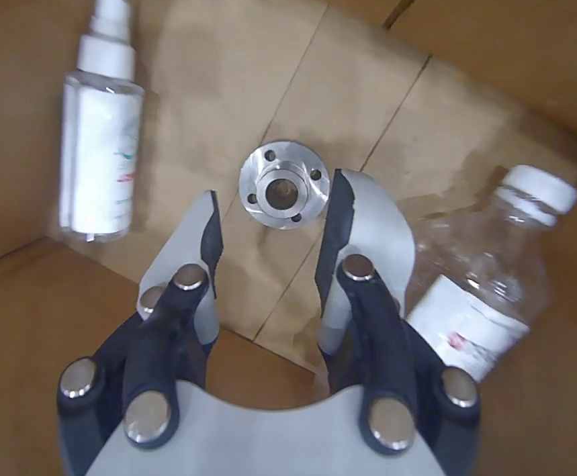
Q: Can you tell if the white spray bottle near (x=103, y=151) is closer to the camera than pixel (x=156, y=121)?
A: yep
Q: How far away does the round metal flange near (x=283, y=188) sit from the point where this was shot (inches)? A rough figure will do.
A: 8 inches
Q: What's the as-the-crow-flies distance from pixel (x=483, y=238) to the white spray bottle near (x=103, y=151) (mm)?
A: 201 millimetres
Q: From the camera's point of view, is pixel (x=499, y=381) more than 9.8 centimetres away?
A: yep
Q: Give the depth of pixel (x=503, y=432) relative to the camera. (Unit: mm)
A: 164 millimetres
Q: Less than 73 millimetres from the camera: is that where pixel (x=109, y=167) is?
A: nope
